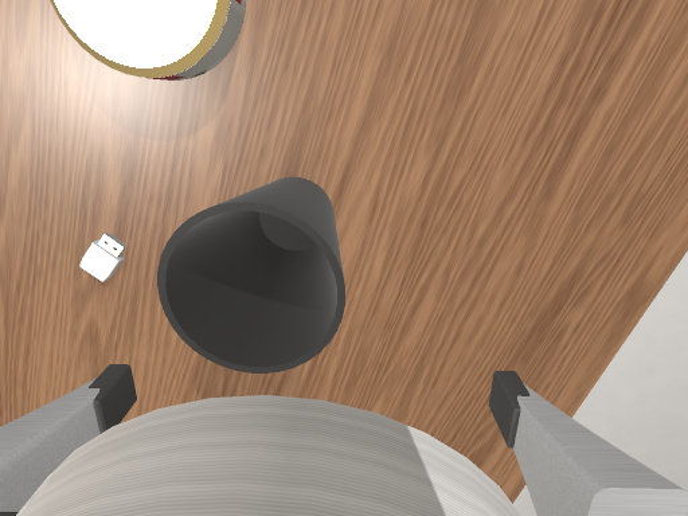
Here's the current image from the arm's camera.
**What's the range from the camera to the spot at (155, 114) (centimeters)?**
roughly 23.3 centimeters

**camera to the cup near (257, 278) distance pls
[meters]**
roughly 0.215 meters

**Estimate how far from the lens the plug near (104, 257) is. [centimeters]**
roughly 25.7 centimeters

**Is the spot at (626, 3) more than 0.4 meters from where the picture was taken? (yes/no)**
no

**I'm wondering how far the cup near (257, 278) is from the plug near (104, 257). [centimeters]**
roughly 11.3 centimeters

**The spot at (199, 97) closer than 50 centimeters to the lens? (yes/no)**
yes

